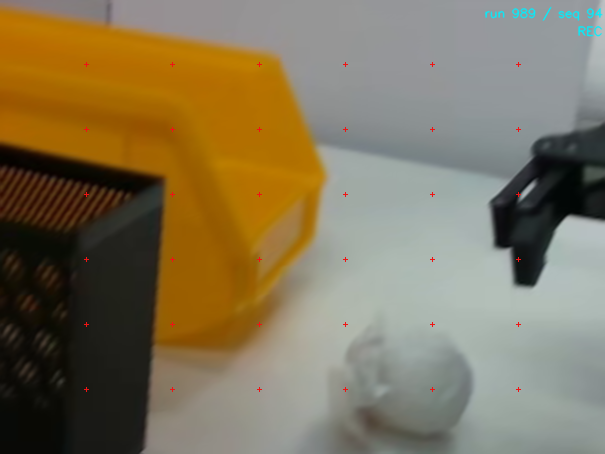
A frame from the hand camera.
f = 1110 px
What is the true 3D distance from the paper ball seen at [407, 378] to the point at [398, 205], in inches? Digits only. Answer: 14.1
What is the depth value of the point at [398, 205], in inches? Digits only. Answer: 31.0
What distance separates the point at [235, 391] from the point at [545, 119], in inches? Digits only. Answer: 20.4
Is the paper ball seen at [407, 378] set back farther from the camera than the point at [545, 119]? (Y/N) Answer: N
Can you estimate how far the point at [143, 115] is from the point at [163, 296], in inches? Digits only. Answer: 3.3
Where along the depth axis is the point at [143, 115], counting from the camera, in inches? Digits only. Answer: 18.5
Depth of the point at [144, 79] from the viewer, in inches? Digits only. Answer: 23.7
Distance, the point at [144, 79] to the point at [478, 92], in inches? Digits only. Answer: 15.6
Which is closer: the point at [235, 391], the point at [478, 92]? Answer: point at [235, 391]
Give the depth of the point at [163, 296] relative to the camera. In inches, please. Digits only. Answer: 19.7
